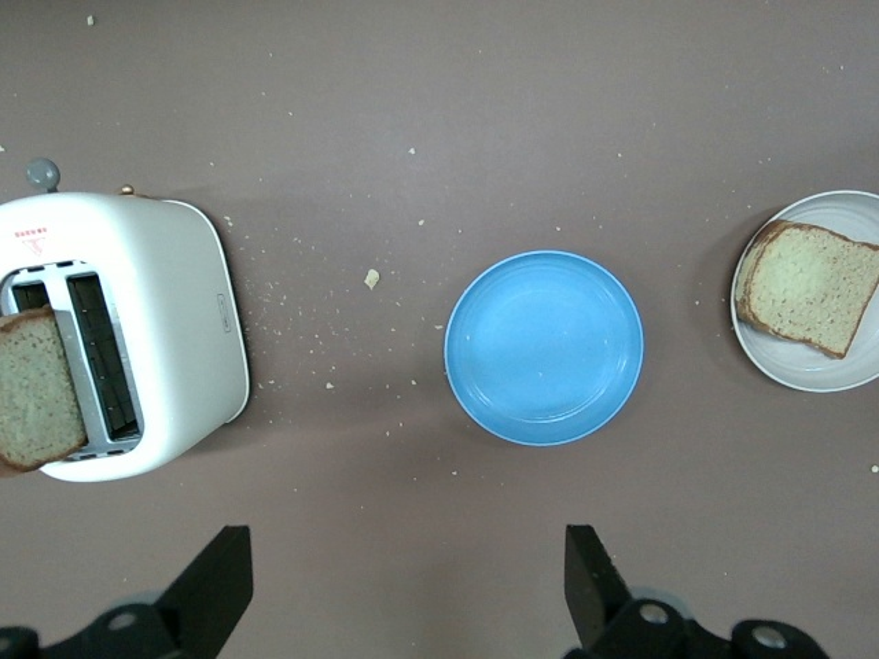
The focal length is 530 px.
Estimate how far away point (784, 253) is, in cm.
50.2
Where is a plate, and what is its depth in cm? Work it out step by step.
Pixel: (544, 335)
Edges: (445, 348), (643, 348)
Size in pixels = 643 - 445 = 198 px
True size: about 19.8 cm
Depth = focal length * true size / size in pixels = 530 * 19.8 / 198 = 53.0 cm
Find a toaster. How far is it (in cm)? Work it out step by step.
Pixel: (129, 268)
Edges: (92, 194), (153, 467)
Size in pixels = sqrt((153 - 92)^2 + (467 - 194)^2) = 280 px
True size: about 21.1 cm
Depth = focal length * true size / size in pixels = 530 * 21.1 / 280 = 39.9 cm
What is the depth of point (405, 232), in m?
0.535
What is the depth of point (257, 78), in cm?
51.2
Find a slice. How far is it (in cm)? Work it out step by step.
Pixel: (41, 419)
Edges: (11, 316), (46, 463)
Size in pixels = sqrt((46 - 11)^2 + (463 - 316)^2) = 151 px
True size: about 10.6 cm
Depth = focal length * true size / size in pixels = 530 * 10.6 / 151 = 37.2 cm
